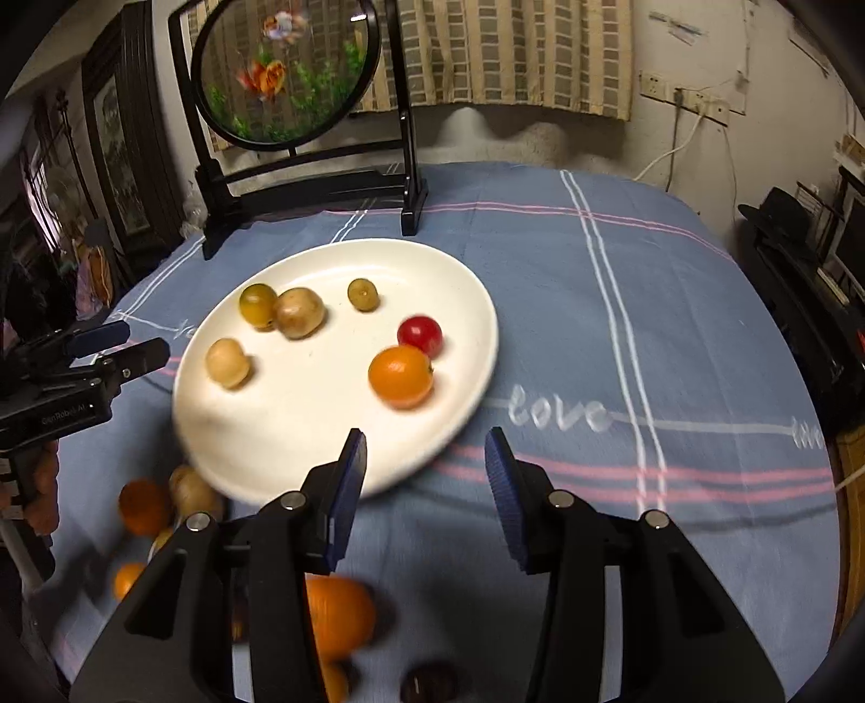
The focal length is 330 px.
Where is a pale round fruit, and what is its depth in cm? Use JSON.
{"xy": [226, 364], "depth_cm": 22.1}
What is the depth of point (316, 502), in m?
0.077
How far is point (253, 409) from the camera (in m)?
0.224
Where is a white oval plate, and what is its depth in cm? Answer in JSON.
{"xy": [253, 440], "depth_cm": 20.5}
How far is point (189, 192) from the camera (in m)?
1.170
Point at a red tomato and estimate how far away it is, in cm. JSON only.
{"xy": [419, 330], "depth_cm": 22.2}
